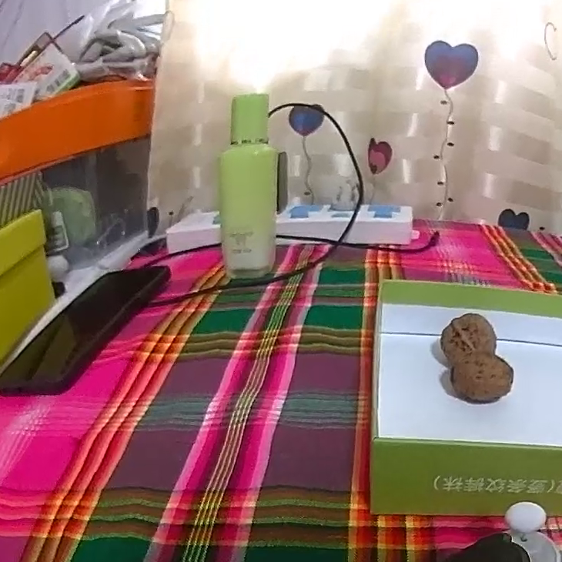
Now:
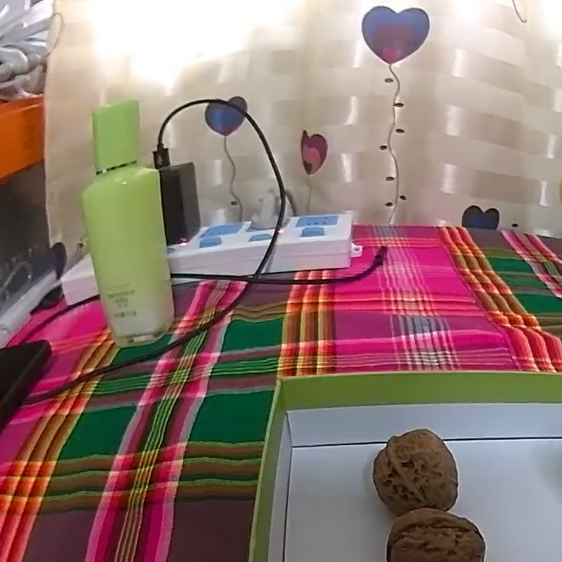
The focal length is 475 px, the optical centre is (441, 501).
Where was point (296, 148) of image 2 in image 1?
[364, 151]
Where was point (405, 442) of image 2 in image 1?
[464, 318]
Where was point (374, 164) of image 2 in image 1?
[428, 170]
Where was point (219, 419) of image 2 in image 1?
[325, 316]
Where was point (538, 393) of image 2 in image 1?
[553, 310]
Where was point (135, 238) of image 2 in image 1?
[257, 196]
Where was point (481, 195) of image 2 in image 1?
[515, 201]
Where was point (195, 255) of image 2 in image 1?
[287, 223]
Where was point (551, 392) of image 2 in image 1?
[561, 310]
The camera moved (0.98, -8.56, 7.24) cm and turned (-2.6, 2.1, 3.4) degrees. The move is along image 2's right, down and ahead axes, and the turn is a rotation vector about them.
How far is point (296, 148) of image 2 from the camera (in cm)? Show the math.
In image 1: (364, 151)
Lens distortion: too large to triangulate
Depth by eye ≈ 35.8 cm
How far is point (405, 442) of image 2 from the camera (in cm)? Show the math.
In image 1: (464, 318)
Lens distortion: too large to triangulate
Depth by eye ≈ 15.6 cm
